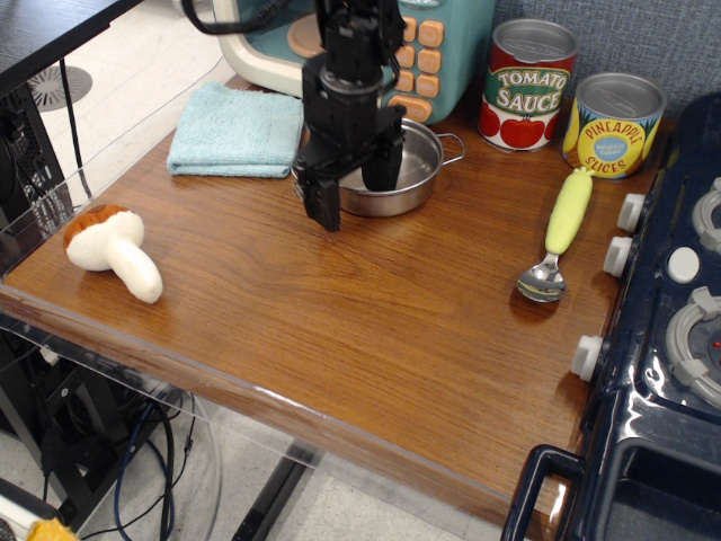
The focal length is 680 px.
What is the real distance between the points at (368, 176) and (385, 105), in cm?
5.9
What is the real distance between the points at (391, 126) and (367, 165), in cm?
4.0
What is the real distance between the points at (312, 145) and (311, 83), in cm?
4.0
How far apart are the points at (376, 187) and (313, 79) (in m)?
0.111
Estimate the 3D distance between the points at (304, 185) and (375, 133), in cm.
6.1
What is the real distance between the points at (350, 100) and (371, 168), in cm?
9.5
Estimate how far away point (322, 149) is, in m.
0.454
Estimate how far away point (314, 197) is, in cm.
46.7
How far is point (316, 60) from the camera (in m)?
0.448
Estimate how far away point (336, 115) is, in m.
0.445
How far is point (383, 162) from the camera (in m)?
0.503
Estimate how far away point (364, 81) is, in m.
0.420
